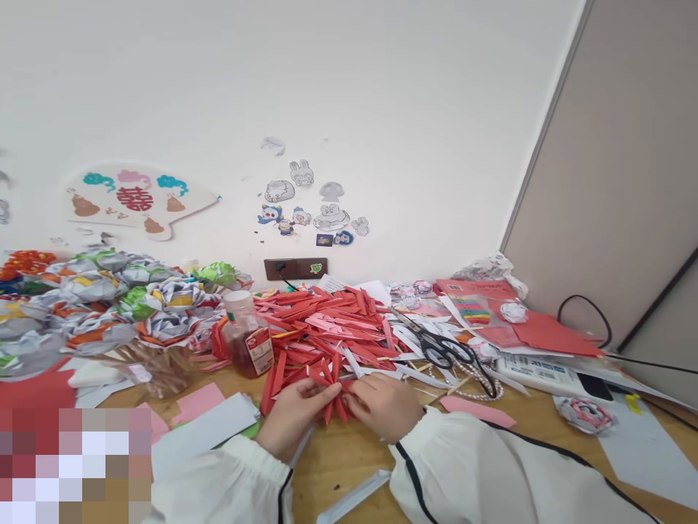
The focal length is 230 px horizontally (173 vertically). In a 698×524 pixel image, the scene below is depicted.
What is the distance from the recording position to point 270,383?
384mm

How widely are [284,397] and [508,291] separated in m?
0.652

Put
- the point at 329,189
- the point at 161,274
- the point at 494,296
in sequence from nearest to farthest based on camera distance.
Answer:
the point at 161,274 → the point at 329,189 → the point at 494,296

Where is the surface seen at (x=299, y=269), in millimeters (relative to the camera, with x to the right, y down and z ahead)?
(-138, 28, 646)

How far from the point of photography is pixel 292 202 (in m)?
0.564

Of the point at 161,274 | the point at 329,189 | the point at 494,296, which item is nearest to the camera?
the point at 161,274

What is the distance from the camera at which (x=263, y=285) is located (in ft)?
2.201

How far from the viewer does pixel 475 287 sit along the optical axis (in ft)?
2.140

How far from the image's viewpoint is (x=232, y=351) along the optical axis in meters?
0.391

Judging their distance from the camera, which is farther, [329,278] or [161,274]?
[329,278]

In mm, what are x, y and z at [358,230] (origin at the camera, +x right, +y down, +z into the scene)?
(24, -111, 613)

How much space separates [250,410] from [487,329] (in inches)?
18.73

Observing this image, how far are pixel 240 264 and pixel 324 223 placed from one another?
0.901 feet

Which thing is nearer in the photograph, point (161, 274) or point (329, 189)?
point (161, 274)

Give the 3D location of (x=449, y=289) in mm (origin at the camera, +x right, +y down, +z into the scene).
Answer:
(272, 96, 622)

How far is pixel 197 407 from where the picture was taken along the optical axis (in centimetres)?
35.4

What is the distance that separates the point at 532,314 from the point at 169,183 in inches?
36.64

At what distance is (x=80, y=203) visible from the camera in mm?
502

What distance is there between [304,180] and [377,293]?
0.407 m

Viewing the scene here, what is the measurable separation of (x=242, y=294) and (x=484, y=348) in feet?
1.451

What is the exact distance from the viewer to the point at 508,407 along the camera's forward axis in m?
0.349

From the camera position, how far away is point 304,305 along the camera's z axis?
548 mm
